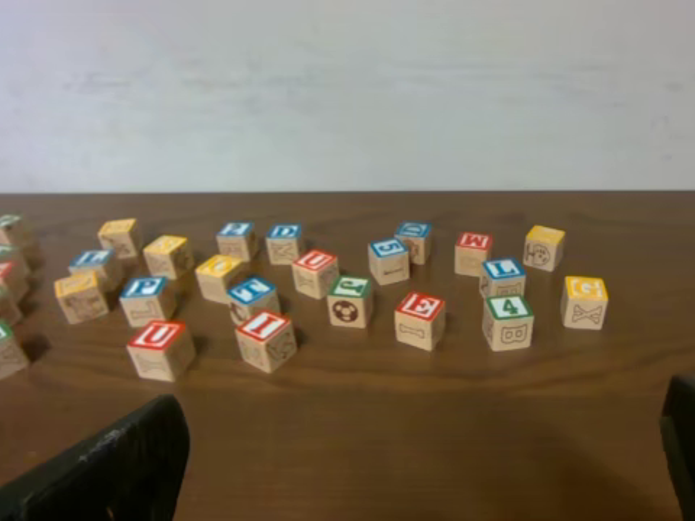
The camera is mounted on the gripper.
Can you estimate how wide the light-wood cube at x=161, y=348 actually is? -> I'd put it at 46 mm.
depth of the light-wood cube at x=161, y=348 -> That's 323 mm.
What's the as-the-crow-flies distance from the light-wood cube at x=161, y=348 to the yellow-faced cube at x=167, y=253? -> Approximately 142 mm.
